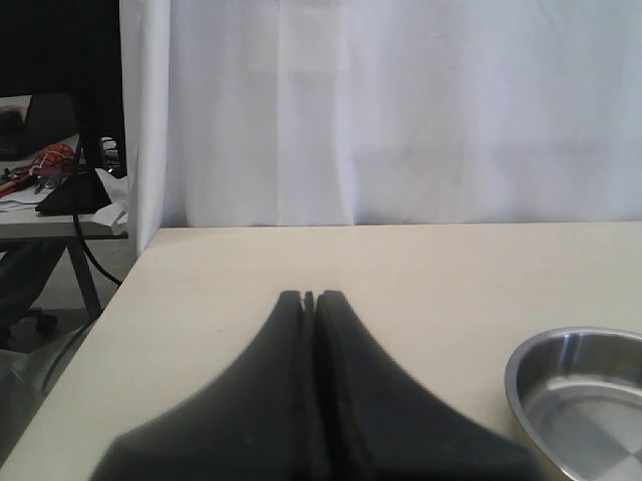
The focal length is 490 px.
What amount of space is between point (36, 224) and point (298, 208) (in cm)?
48.9

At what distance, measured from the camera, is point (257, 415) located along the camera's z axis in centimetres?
6.4

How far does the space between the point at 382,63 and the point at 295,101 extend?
0.391 feet

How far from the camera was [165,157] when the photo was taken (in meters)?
0.67

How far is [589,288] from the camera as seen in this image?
53.1 centimetres

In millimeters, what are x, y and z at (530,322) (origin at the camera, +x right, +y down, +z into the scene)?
(202, 100, 476)

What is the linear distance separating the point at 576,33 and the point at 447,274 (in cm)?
32.8

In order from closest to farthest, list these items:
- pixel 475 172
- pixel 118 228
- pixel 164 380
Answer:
1. pixel 164 380
2. pixel 475 172
3. pixel 118 228

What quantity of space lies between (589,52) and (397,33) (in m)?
0.23

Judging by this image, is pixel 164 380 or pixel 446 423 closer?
pixel 446 423

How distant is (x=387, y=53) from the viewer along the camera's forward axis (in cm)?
61.4

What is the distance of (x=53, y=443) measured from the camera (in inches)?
14.62

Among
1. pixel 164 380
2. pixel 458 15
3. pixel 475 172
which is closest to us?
pixel 164 380

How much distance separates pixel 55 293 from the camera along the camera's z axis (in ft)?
6.15

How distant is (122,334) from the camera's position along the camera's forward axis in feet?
1.61

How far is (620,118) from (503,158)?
14.8 cm

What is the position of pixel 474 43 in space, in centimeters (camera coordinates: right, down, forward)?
(18.9, -21.3, 60.5)

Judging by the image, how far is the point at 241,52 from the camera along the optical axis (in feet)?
2.02

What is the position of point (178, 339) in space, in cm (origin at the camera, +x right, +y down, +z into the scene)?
(-13.7, 11.7, 48.0)

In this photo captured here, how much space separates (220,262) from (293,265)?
9.3 cm

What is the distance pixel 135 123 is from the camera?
0.63 metres

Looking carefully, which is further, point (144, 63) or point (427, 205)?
point (427, 205)
